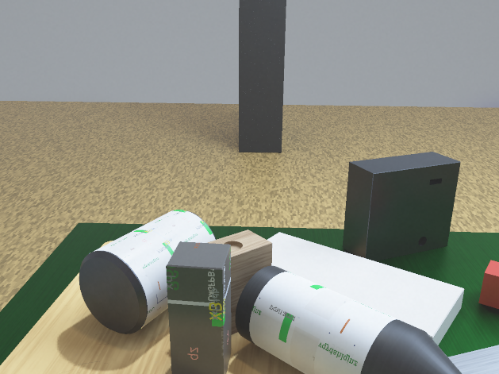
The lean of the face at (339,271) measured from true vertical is 90°.
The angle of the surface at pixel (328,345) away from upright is 30°.
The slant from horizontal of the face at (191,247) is 0°.
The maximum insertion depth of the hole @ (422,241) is 0.2 in.
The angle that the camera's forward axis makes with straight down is 70°.
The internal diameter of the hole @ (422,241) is 0.4 in.
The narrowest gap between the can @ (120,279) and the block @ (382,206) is 6.3 in.
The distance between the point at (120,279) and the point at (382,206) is 10.9 in.
